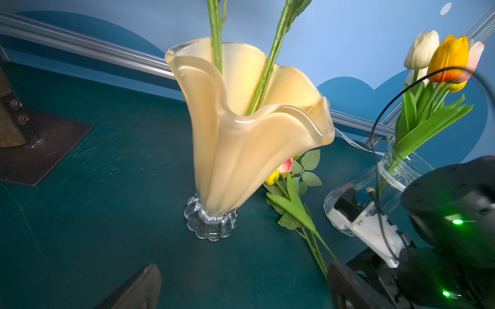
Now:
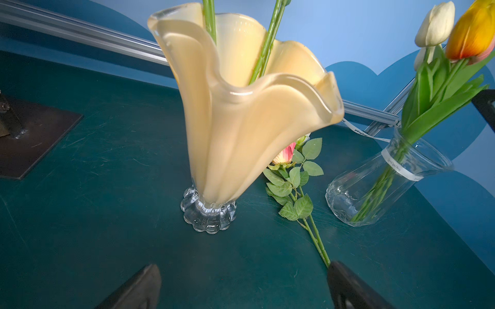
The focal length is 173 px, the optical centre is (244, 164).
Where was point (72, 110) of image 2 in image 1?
[84, 121]
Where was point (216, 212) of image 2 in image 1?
[218, 220]
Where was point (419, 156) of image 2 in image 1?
[410, 170]
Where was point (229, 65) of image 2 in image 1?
[233, 86]
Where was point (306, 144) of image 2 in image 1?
[305, 155]
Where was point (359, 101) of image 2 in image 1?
[356, 115]
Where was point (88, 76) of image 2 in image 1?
[98, 89]
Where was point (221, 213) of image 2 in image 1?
[223, 221]
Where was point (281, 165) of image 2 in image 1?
[280, 175]
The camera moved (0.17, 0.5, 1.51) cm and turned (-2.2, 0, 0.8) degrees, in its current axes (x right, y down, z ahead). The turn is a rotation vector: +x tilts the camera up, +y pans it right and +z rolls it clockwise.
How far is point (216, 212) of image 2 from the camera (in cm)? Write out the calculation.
Match in image 1: (218, 220)
Lens distortion: small
With the camera's turn undone = (218, 220) rotated by (2.2, 0, -0.8) degrees = (219, 213)
Parallax in x = 219 - 216 = 3 px, too small to triangulate
Estimated depth ≈ 24.9 cm
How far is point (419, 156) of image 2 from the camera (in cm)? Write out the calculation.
Match in image 1: (410, 170)
Lens distortion: small
With the camera's turn undone = (410, 170) rotated by (2.2, 0, -0.8) degrees = (410, 161)
Parallax in x = 410 - 419 = -9 px, too small to triangulate
Estimated depth ≈ 25.3 cm
